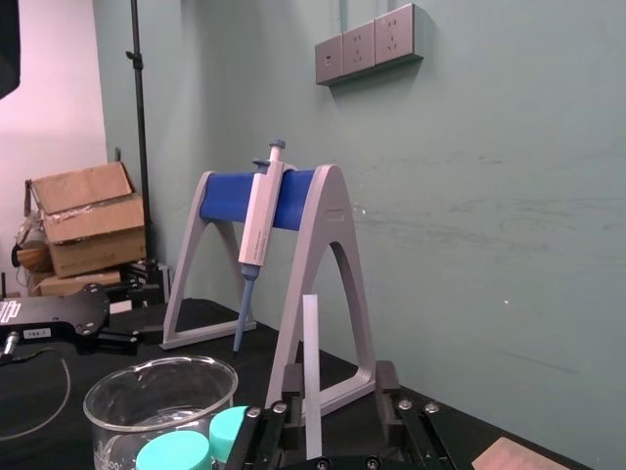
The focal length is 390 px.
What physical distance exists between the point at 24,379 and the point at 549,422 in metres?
0.770

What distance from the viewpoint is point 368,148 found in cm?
82.3

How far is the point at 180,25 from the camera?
1.416 meters

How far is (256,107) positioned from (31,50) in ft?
5.708

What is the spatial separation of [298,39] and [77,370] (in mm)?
847

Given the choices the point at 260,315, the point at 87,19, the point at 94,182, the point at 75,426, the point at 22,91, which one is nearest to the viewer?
the point at 75,426

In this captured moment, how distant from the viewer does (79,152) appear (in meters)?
2.223

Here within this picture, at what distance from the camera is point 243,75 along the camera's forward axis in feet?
3.762

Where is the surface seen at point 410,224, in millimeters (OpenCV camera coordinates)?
(185, -33, 765)

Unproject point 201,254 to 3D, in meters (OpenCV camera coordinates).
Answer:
(-0.452, 0.050, 1.503)

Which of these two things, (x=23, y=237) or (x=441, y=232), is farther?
(x=23, y=237)

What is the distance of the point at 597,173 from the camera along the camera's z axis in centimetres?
53.0

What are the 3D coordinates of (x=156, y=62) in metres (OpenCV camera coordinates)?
(-0.681, -0.759, 1.619)

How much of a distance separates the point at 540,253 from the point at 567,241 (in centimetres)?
4.2

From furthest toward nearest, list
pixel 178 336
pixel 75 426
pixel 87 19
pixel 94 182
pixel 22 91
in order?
pixel 87 19, pixel 22 91, pixel 94 182, pixel 178 336, pixel 75 426

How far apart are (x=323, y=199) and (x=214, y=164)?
1021 mm

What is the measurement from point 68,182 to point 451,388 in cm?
162.9

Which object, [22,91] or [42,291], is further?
[22,91]

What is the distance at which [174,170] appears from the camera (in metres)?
1.584

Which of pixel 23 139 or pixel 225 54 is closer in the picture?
pixel 225 54

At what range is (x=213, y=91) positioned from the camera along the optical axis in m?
1.281

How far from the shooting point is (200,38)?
1.319m

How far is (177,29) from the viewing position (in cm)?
144.0
